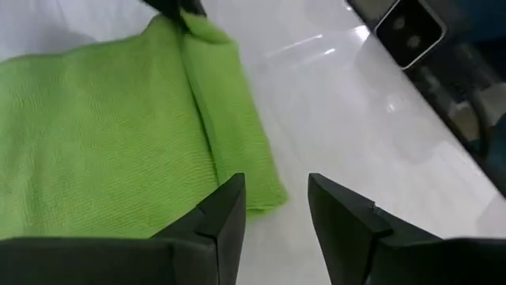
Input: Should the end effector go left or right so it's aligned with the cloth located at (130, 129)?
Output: left
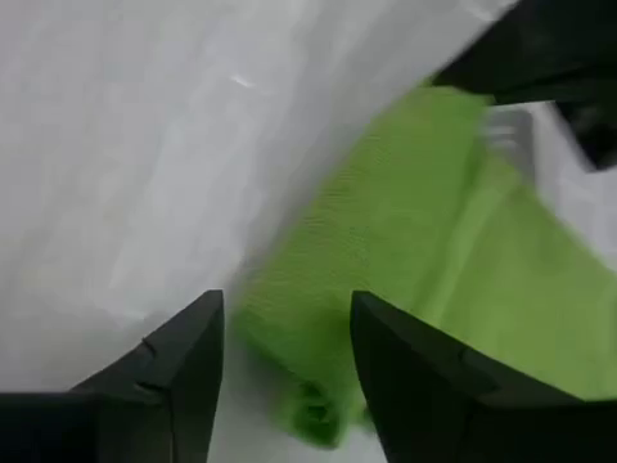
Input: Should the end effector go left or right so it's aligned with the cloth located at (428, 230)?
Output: right
